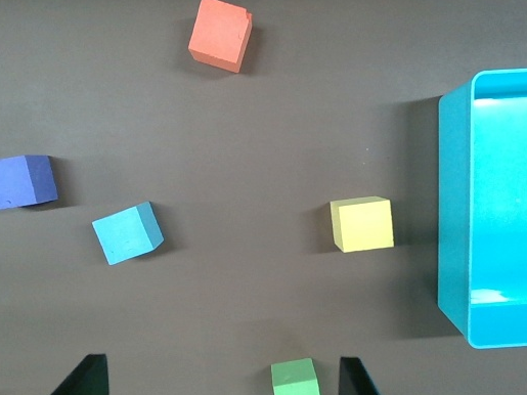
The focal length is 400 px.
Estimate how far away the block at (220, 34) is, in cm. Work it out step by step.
Actual size ≈ 6.5 cm
Edge pixels: (193, 26), (247, 42)
Apparent size = √((247 - 193)² + (42 - 26)²) = 56 px
Distance from the camera = focal length × actual size / apparent size = 400 × 6.5 / 56 = 46.4 cm
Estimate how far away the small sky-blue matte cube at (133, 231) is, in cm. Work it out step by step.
Actual size ≈ 7.6 cm
Edge pixels: (100, 244), (157, 223)
Apparent size = √((157 - 100)² + (244 - 223)²) = 61 px
Distance from the camera = focal length × actual size / apparent size = 400 × 7.6 / 61 = 49.8 cm
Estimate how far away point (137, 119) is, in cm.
52.7
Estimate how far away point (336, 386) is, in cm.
58.6
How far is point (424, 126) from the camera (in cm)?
52.7
